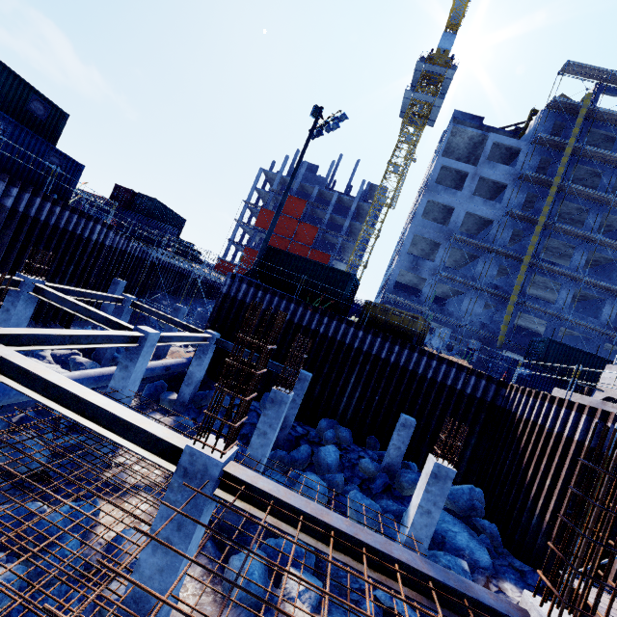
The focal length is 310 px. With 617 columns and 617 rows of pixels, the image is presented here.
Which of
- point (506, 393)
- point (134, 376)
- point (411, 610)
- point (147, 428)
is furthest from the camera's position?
point (506, 393)

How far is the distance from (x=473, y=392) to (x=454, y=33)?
56.6 m

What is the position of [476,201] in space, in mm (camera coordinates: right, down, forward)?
(17314, -11063, 31750)

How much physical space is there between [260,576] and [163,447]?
5020 mm

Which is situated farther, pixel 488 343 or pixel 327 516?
pixel 488 343

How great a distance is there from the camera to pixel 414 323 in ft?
56.2

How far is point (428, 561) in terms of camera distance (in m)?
4.20

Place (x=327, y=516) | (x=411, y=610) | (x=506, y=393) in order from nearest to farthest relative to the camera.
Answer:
(x=327, y=516) → (x=411, y=610) → (x=506, y=393)

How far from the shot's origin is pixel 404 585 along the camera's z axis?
4.09m

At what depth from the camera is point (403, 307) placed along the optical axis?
104 ft

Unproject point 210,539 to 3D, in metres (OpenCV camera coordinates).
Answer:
(-2.78, 6.57, 8.77)

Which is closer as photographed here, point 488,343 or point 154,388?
point 154,388

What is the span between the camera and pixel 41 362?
13320mm

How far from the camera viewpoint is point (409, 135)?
149 feet

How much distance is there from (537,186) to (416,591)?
37.9 metres

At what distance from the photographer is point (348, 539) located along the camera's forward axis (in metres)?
4.23

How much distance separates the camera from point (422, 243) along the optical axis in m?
35.2

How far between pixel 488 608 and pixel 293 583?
4.99 meters

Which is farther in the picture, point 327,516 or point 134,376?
point 134,376

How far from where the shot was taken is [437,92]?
44.2 meters

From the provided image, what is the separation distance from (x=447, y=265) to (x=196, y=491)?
4063 cm

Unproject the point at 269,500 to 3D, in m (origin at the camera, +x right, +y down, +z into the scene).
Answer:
(-0.56, 2.75, 4.42)

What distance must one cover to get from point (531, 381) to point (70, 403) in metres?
29.9
